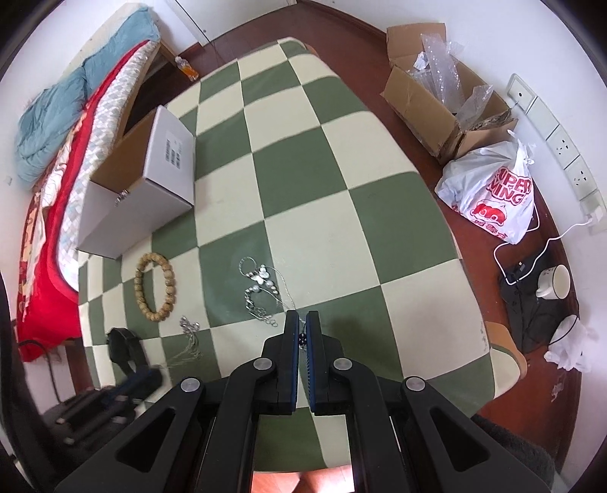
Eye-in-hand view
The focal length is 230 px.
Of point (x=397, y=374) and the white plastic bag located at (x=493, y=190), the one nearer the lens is point (x=397, y=374).
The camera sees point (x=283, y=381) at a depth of 0.07 meters.
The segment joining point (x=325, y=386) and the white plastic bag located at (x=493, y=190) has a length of 0.54 meters.
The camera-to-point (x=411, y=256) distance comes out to 0.15 meters.
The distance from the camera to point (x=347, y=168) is 0.18 meters.
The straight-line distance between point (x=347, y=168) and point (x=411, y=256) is 0.09 meters.
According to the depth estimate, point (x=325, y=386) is 0.07 meters from the camera.
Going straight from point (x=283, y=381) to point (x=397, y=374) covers 0.11 meters.
